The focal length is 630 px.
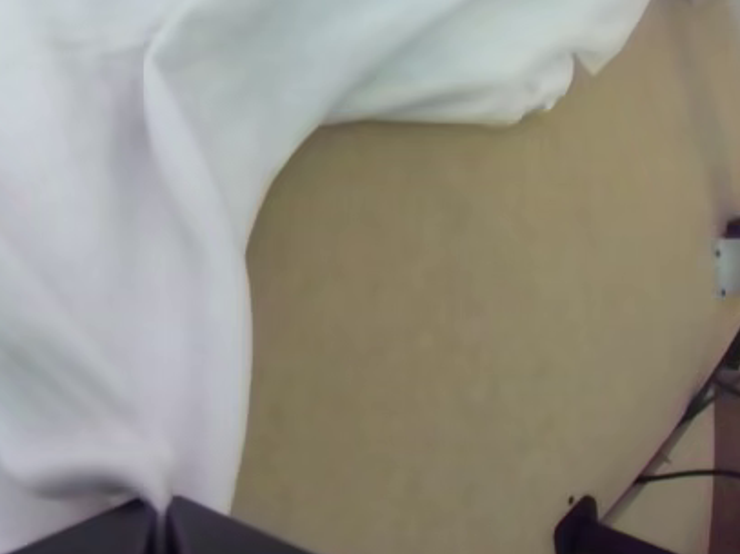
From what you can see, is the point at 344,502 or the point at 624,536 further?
the point at 624,536

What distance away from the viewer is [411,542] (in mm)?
330

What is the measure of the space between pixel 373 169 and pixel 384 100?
0.116 ft

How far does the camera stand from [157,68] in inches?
8.83

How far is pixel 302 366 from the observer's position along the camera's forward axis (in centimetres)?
28.8

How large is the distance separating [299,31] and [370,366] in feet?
0.53

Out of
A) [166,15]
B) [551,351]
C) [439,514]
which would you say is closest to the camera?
[166,15]

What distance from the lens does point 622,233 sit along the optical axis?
447mm

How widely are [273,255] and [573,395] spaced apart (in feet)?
0.80

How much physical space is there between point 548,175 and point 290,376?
0.22 m

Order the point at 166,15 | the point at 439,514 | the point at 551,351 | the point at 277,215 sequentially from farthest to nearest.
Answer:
the point at 551,351 > the point at 439,514 > the point at 277,215 > the point at 166,15

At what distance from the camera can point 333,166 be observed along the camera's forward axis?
0.981 ft

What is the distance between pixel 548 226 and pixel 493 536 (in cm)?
19.4

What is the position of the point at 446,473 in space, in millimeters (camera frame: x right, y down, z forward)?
(47, 107, 343)

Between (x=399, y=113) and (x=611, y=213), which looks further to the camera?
(x=611, y=213)

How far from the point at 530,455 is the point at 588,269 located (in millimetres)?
129

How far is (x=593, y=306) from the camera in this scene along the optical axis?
1.386 feet

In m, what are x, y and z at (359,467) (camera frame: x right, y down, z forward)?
(-0.003, 0.095, 0.307)

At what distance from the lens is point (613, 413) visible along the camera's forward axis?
0.44 m

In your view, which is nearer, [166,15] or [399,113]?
[166,15]

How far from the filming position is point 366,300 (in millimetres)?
309

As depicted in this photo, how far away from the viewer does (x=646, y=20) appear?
50.2cm

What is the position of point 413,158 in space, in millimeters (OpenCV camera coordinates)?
(25, -61, 328)
